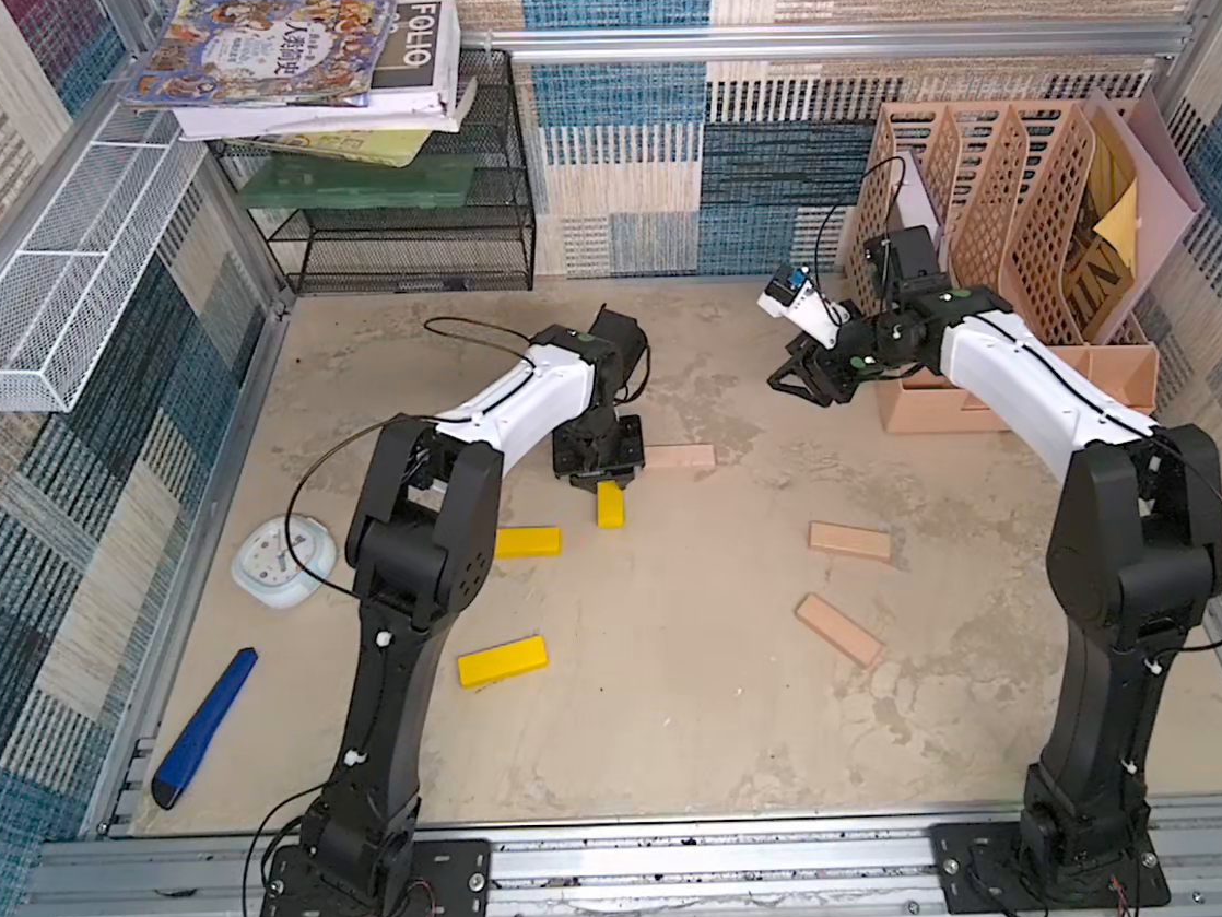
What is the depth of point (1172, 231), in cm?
88.3
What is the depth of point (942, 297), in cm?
72.1
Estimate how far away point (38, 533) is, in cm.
78.1
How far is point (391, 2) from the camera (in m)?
0.882
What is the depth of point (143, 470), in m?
0.938
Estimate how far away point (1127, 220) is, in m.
0.926
